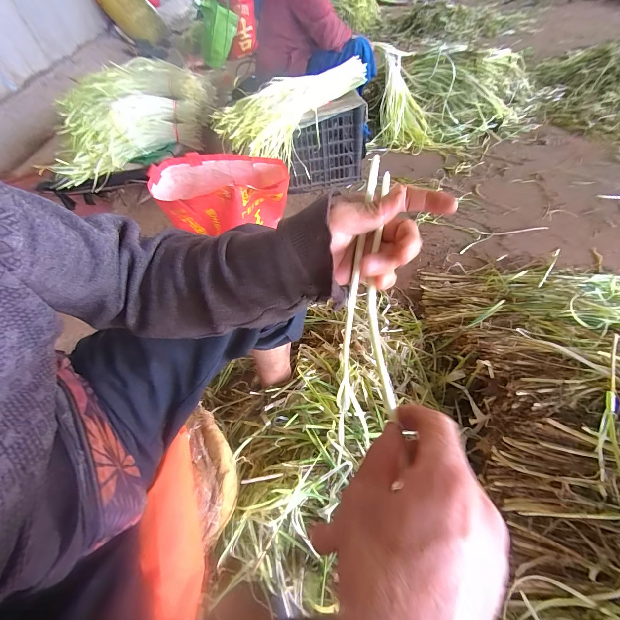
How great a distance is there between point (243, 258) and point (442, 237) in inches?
37.72

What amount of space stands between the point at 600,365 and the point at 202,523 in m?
0.67

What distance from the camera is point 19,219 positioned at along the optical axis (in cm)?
22.4

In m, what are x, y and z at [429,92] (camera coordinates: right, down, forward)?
(0.578, -1.055, 1.421)

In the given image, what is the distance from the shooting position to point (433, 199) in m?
0.23

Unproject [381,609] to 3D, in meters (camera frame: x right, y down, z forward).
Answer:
(0.026, 0.110, 0.108)

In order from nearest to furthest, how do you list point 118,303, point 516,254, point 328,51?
point 118,303, point 516,254, point 328,51

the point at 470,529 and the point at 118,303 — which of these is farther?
the point at 118,303

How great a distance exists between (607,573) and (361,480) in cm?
50.6

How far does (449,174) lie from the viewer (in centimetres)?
127.2

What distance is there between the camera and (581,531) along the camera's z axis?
1.351 feet

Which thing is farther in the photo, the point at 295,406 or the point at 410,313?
the point at 410,313

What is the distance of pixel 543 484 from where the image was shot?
0.44 metres

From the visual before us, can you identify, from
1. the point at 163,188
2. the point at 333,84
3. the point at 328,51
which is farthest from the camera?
the point at 328,51

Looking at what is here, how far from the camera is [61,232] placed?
0.26 metres

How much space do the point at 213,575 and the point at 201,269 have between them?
1.948 ft

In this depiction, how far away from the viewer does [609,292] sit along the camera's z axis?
2.598 feet

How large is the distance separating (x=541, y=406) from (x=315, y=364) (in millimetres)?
395

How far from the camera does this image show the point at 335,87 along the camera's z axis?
43.51 inches

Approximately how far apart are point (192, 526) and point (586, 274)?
1.14 metres

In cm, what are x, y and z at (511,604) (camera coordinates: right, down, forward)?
(28.4, 41.6, 41.4)

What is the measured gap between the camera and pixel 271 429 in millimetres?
557

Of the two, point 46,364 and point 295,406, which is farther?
point 295,406
